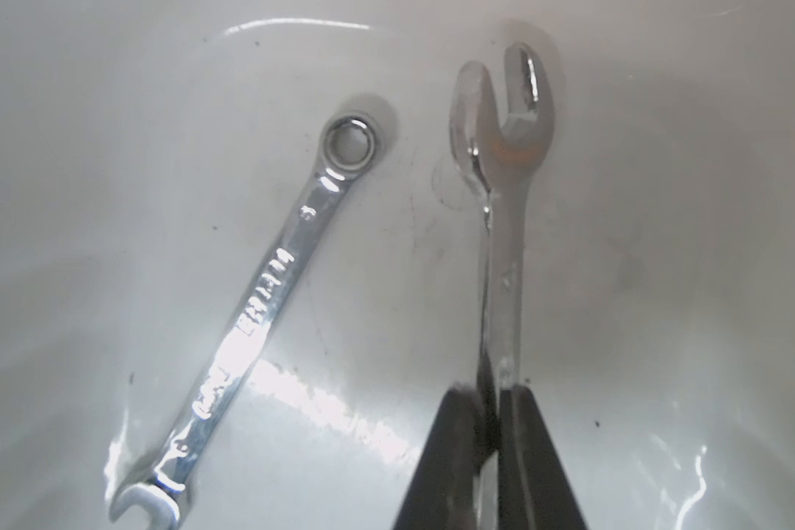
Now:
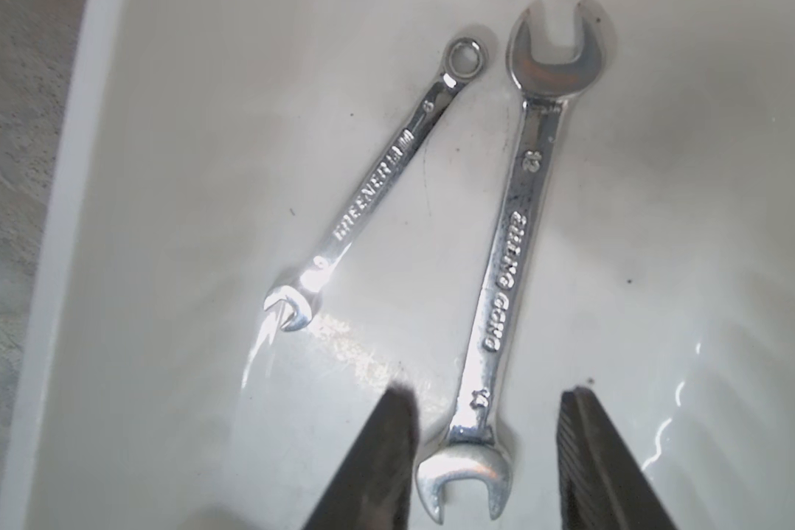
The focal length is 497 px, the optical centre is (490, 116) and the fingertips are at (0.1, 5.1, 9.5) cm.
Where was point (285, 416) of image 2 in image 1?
out of view
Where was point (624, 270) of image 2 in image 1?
[590, 396]
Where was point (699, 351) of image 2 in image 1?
[706, 480]
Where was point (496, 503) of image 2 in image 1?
out of view
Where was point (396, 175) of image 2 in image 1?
[278, 310]
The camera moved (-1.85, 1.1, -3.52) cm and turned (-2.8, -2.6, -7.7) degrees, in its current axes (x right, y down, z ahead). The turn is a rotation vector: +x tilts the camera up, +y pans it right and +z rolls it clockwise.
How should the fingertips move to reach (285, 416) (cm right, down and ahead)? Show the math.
Match in image 1: out of view, so can't triangulate
Depth: about 15.5 cm
Right of the camera: about -6.4 cm
Down from the camera: about 8.7 cm
From the fingertips = (right, down, depth) - fingertips = (-6.4, 8.7, 15.5) - (0.1, 5.1, 9.5) = (-6.5, 3.6, 6.0) cm
Between the fingers? no
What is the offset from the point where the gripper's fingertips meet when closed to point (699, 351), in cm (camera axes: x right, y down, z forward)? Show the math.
Match in image 1: (706, 480)
Lens distortion: small
Without the rotation = (706, 480) rotated by (2.8, 2.6, 7.7) degrees = (676, 476)
Shift in y = 476 - 351 = 125 px
Pixels from centre = 476 - 116 = 360 px
Depth = (focal length * move down - pixels from centre * move ahead) / shift = (497 * 1.1 - 360 * (-3.52)) / 125 = (546.7 - (-1267.2)) / 125 = 1813.9 / 125 = 14.5 cm
Right of the camera: about 6.2 cm
Down from the camera: about 6.4 cm
From the fingertips = (right, down, depth) - fingertips = (6.2, 6.4, 14.5) - (0.1, 5.1, 9.5) = (6.1, 1.3, 5.0) cm
Between the fingers? no
